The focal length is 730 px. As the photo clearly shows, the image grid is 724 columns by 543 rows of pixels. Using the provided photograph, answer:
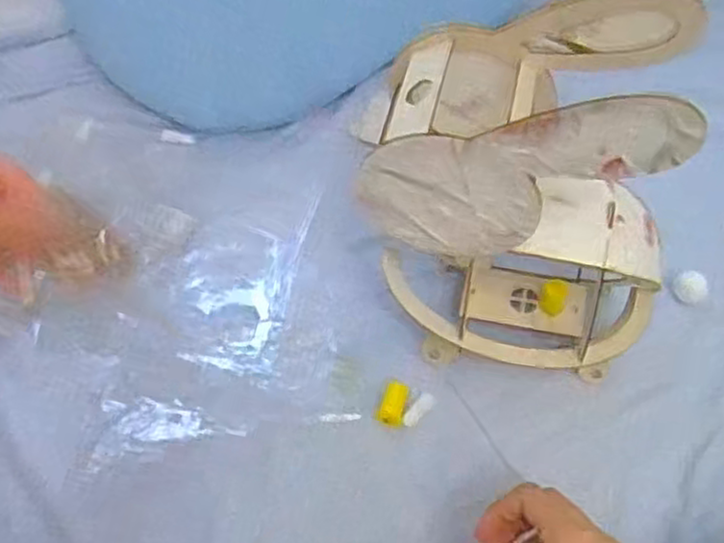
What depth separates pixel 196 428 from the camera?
0.582 metres

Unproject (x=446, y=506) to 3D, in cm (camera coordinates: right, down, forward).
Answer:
(6.1, 16.9, 51.4)

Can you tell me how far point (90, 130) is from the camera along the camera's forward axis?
0.786m

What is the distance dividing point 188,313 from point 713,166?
512 millimetres

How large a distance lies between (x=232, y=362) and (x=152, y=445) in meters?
0.086

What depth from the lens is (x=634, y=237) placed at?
0.481 meters

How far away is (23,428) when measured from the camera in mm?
599

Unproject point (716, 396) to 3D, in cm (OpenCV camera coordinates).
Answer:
(28.3, 9.9, 55.1)

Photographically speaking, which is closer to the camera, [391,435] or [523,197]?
[523,197]

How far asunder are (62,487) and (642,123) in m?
0.482

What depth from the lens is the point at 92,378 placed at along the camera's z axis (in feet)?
2.030

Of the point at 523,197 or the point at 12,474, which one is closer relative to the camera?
the point at 523,197

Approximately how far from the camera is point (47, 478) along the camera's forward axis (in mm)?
573

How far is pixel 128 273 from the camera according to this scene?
0.663 m

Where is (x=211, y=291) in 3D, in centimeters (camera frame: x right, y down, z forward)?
(-12.8, 1.8, 64.5)

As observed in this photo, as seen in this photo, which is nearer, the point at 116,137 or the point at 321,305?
the point at 321,305

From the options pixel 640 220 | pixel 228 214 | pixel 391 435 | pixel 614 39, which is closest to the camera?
pixel 614 39

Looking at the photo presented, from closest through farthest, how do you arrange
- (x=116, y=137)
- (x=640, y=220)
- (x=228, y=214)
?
(x=640, y=220)
(x=228, y=214)
(x=116, y=137)

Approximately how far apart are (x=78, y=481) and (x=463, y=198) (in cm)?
36.6

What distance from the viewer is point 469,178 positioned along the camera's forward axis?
1.350 ft

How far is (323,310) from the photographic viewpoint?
626mm

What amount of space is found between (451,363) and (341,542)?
0.522ft

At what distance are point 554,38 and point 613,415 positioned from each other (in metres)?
0.295
